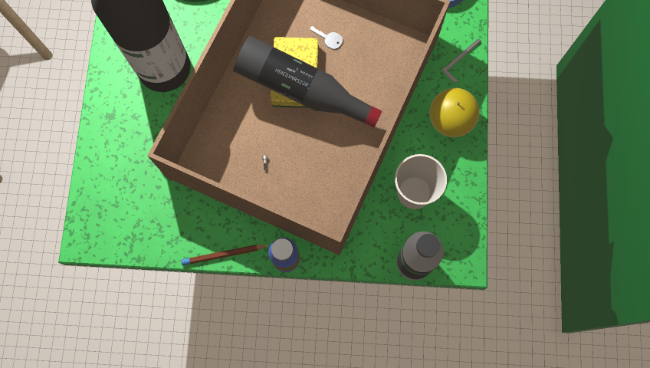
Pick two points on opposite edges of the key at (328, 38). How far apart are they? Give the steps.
Physical span: about 5.6 cm
Edges: (310, 29), (340, 44)
Span in the image = sqrt((340 - 310)^2 + (44 - 29)^2) = 34 px
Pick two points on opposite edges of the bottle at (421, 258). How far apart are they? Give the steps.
Physical span: about 5.0 cm
Edges: (406, 242), (432, 269)
Span in the image = sqrt((432 - 406)^2 + (269 - 242)^2) = 37 px
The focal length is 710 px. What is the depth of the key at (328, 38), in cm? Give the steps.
Distance = focal length * physical span / span in the image = 710 * 5.6 / 34 = 116.9 cm
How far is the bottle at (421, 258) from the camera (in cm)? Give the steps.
Distance = focal length * physical span / span in the image = 710 * 5.0 / 37 = 95.9 cm
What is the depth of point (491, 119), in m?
1.988
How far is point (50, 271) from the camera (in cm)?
189.5
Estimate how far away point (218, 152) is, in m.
1.134
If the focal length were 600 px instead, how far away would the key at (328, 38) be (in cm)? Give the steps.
Distance = focal length * physical span / span in the image = 600 * 5.6 / 34 = 98.8 cm
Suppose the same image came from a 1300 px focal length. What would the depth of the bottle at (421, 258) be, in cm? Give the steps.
Distance = focal length * physical span / span in the image = 1300 * 5.0 / 37 = 175.7 cm
